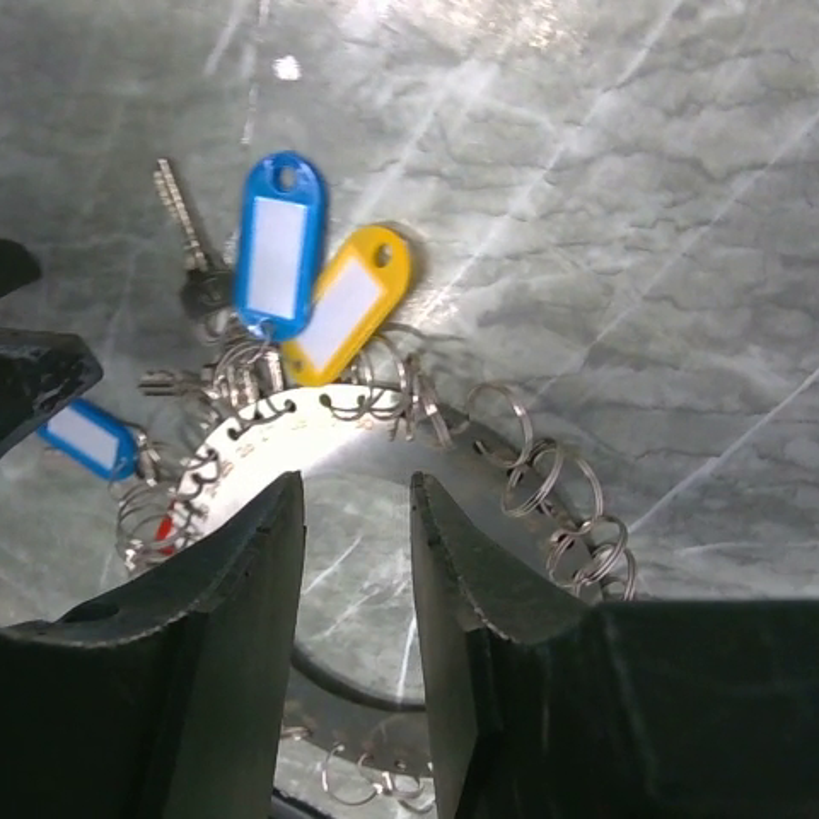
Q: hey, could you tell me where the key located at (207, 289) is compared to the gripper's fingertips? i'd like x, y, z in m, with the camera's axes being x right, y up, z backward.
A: [-0.043, 0.052, -0.043]
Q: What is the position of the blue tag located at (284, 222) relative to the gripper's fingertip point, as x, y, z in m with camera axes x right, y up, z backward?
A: [-0.019, 0.066, -0.023]
